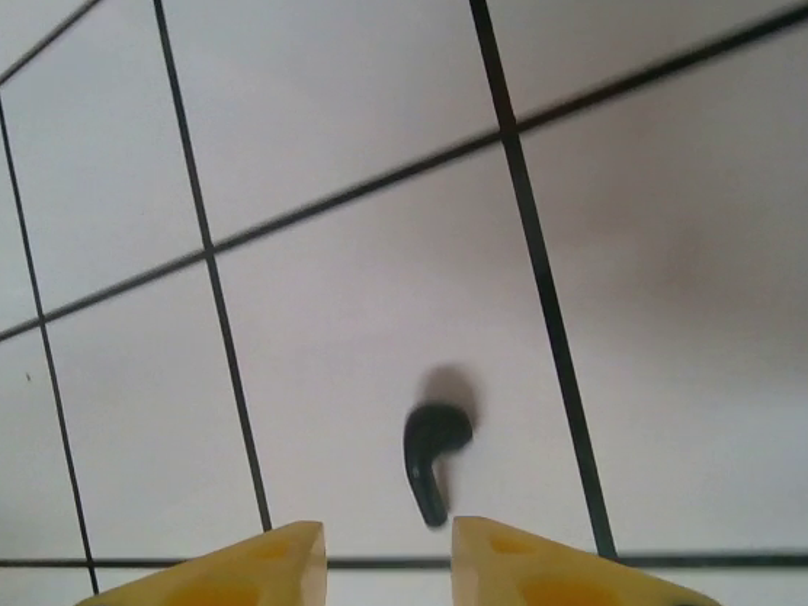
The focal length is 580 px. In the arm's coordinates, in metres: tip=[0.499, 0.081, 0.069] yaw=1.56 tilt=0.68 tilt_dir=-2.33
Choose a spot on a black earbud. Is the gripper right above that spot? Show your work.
Black earbud: pixel (432, 445)
Spot straight below the gripper: (499, 473)
Offset right in the picture ≈ -0.015 m
Offset up in the picture ≈ 0.007 m
Picture right, in the arm's axes = (cos(yaw), sin(yaw)) = (cos(1.56), sin(1.56)) = (0.011, 1.000)
Picture up, in the arm's axes = (-sin(yaw), cos(yaw)) = (-1.000, 0.011)
Move = offset right · picture right + offset up · picture up = -0.015 · (0.011, 1.000) + 0.007 · (-1.000, 0.011) = (-0.007, -0.015) m
Target = tip + move = (0.499, 0.081) + (-0.007, -0.015) = (0.492, 0.066) m
Distance to move = √((-0.007)² + (-0.015)²) = 0.017 m
Lined up (within 0.02 m)? 0.017 < 0.02, so yes
